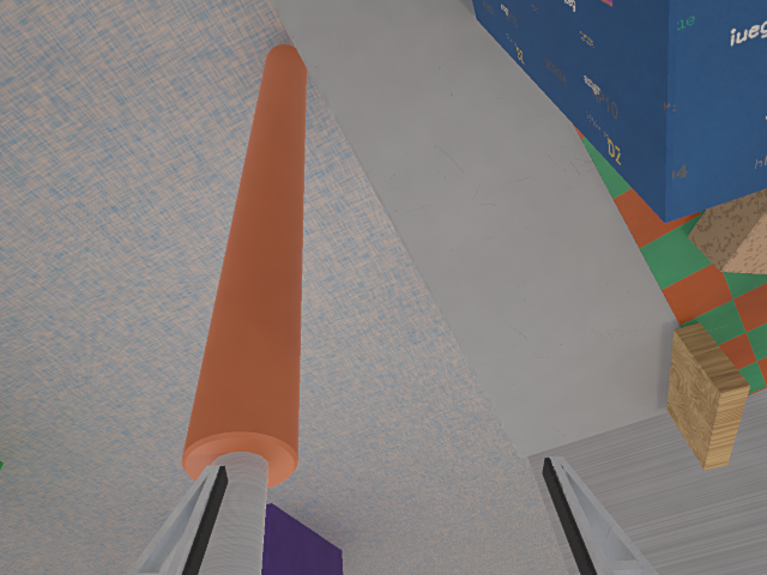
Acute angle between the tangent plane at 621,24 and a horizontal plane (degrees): 90 deg
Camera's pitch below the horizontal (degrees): 48 deg
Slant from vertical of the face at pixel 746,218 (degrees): 0 deg
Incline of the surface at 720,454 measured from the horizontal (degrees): 0 deg
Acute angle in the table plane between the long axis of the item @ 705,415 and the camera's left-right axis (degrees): 71 deg
